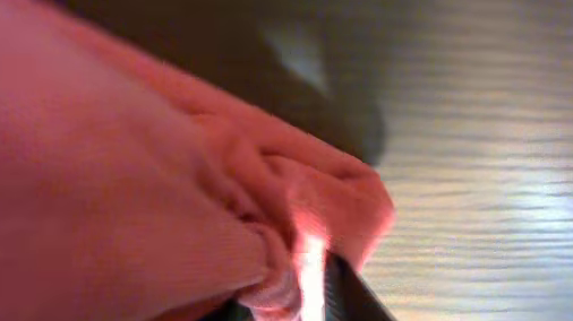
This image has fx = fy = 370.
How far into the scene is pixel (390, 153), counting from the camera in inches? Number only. 4.1
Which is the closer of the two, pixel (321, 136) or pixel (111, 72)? pixel (111, 72)
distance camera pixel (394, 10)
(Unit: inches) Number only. 3.2
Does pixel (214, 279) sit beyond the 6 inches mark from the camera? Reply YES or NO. NO
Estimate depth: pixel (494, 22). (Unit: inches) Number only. 3.4
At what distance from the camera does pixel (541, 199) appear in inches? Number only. 4.8
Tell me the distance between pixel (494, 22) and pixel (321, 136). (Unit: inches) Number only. 2.0
